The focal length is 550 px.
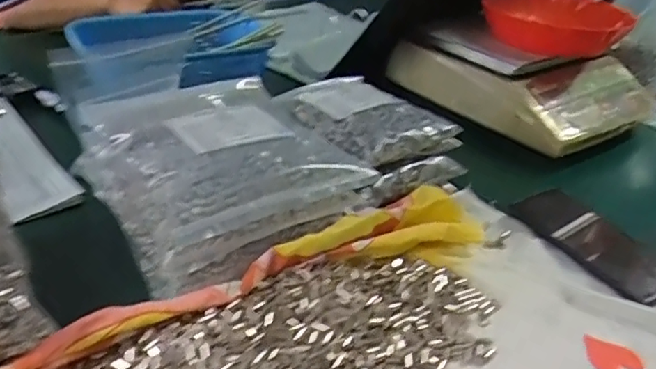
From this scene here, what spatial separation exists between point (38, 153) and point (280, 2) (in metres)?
0.637

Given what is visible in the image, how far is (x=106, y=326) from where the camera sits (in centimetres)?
37.3

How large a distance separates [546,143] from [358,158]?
0.303m

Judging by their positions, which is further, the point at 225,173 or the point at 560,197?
the point at 560,197

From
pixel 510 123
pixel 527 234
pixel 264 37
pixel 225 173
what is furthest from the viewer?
pixel 264 37

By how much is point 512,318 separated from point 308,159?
0.221m

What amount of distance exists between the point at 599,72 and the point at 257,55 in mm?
506

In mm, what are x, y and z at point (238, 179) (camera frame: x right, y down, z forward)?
(-70, -4, 428)

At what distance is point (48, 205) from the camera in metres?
0.562

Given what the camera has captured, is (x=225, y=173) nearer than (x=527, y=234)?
Yes

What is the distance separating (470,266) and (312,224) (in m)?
0.155

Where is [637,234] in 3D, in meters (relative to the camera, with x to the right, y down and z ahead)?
(0.471, 0.076, 0.835)

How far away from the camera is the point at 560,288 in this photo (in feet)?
1.615

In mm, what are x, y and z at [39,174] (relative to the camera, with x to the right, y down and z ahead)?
(-317, -11, 603)

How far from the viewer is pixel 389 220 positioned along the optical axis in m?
0.499

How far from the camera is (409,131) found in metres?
0.551

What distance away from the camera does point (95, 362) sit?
0.378m

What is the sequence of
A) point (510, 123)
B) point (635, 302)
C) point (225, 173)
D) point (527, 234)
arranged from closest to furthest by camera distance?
1. point (225, 173)
2. point (635, 302)
3. point (527, 234)
4. point (510, 123)

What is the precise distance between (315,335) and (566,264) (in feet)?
0.882

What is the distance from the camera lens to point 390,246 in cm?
50.9

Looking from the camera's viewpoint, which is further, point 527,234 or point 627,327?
point 527,234

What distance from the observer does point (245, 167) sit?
1.435 ft

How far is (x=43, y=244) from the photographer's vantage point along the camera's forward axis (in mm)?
566
